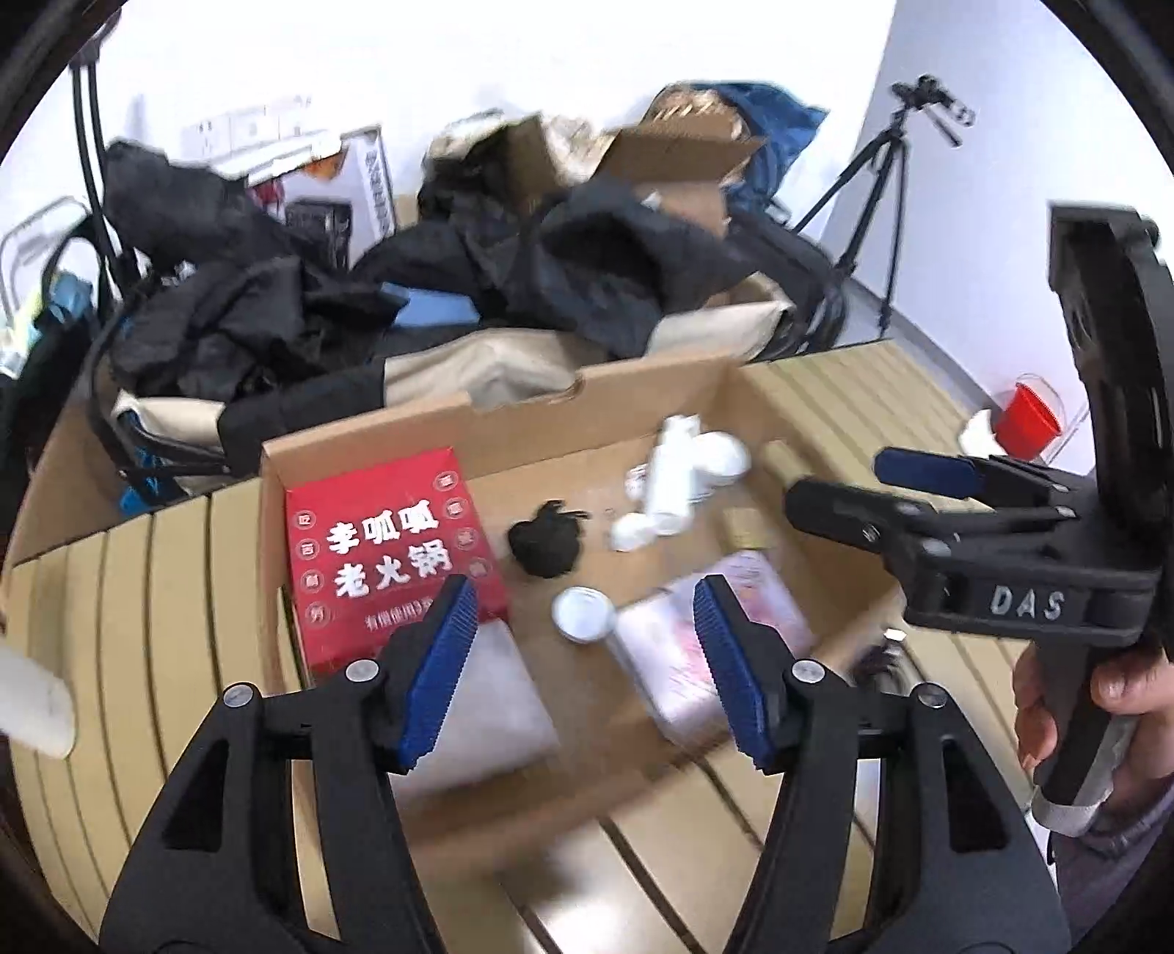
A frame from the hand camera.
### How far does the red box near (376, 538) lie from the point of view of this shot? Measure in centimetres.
20.9 cm

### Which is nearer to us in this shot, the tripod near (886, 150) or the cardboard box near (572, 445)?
the cardboard box

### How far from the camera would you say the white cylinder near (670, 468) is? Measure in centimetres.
28.1 cm

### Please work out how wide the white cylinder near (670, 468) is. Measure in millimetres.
30 mm

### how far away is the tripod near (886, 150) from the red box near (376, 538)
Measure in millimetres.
1196 mm

